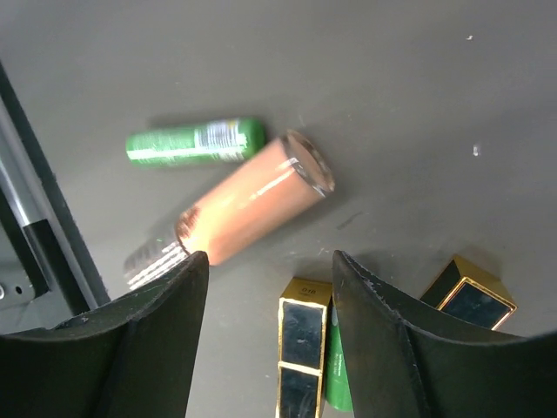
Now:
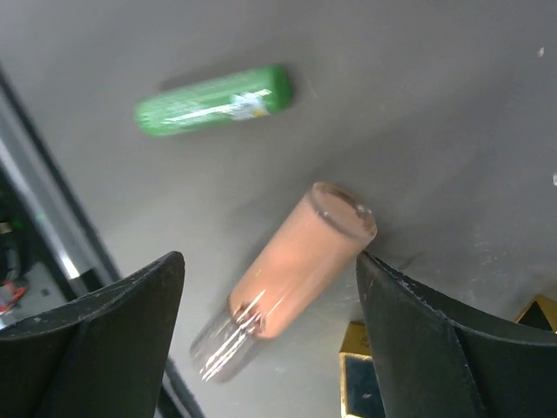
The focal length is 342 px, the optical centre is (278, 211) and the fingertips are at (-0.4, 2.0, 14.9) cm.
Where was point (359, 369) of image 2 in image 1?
[295, 314]
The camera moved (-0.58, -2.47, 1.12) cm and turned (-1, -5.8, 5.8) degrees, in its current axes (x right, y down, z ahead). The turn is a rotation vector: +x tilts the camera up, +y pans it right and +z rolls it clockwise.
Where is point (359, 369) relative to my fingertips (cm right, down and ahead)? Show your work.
Match in image 1: (295, 314)
Lens distortion: small
Corrected for the turn = (295, 314) rotated by (1, 5.8, -5.8) degrees = (340, 305)
Shift in y = 305 - 369 = -64 px
Pixels from centre = 305 - 211 = 94 px
Depth = (focal length · move down - pixels from centre · move ahead) / shift = (342 · (-2.47) - 94 · 1.12) / (-64) = (-844.74 - 105.28) / (-64) = -950.02 / (-64) = 14.8 cm
Right of the camera = (x - centre x) · depth / focal length = (359 - 278) · 14.8 / 342 = 3.5 cm
Down from the camera = (y - centre y) · depth / focal length = (369 - 211) · 14.8 / 342 = 6.8 cm
Offset = (right, down, depth) - fingertips = (3.5, 6.8, 14.8) - (-0.4, 2.0, 14.9) = (3.9, 4.8, -0.1) cm
If I closed now, would that point be between the fingertips? no
